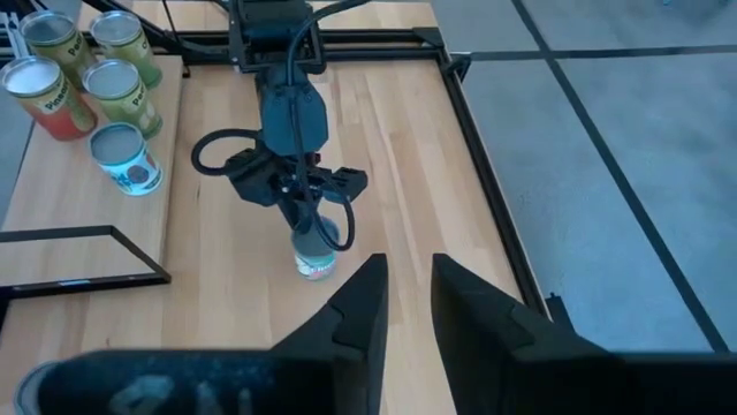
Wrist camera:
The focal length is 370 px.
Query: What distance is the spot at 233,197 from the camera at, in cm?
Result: 59.8 cm
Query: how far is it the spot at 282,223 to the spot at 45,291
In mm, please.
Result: 316 mm
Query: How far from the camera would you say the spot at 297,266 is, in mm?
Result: 559 mm
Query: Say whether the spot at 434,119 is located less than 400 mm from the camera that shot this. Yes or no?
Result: no
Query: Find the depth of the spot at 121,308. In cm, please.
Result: 50.1 cm
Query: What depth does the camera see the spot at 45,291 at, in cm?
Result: 48.1 cm
